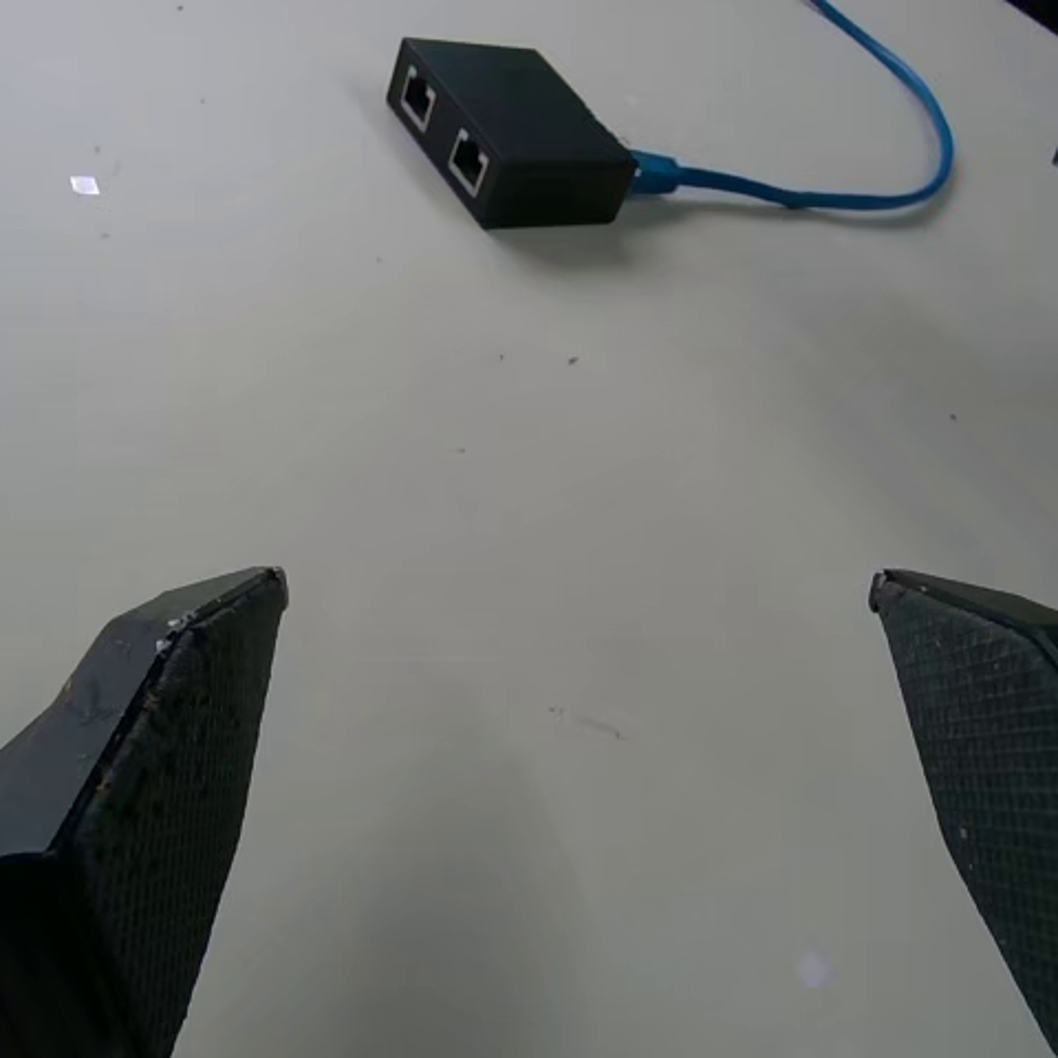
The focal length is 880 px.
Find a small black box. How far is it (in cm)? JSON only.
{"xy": [508, 133], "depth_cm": 21.7}
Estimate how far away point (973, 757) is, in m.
0.081
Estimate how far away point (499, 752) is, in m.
0.138
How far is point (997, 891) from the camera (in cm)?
7.6
